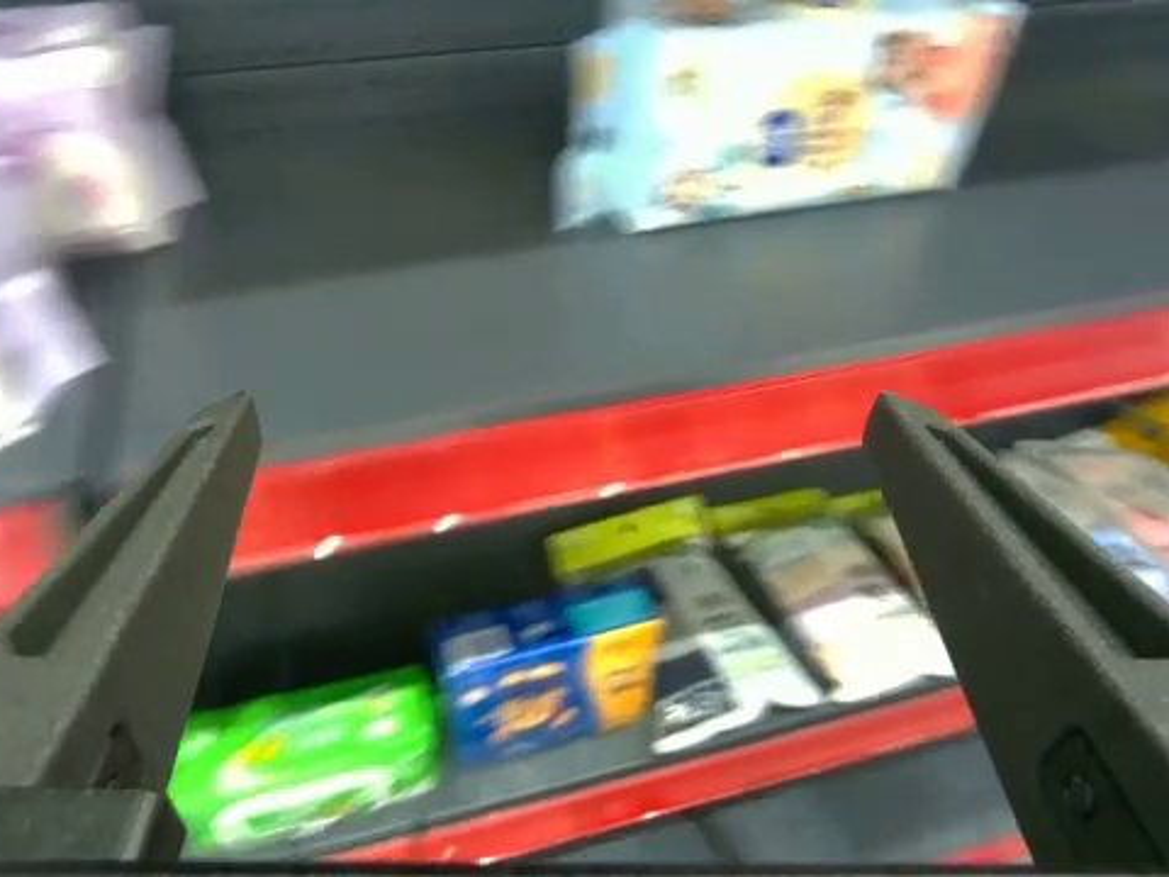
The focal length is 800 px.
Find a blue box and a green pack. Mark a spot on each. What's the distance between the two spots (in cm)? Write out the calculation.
Blue box: pixel (549, 658), depth ≈ 57.5 cm
Green pack: pixel (305, 756), depth ≈ 56.4 cm
Gap in the image plane ≈ 18.7 cm
Depth gap = 57.5 - 56.4 = 1.1 cm
Total distance = sqrt(gap in the image plane^2 + depth gap^2) = sqrt(18.7^2 + 1.1^2) = 18.7 cm
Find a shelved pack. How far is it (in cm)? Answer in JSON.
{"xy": [868, 634], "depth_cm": 71.2}
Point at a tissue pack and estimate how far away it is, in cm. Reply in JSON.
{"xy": [756, 108], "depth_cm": 41.0}
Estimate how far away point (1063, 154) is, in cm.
53.2
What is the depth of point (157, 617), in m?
0.092
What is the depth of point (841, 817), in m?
1.006
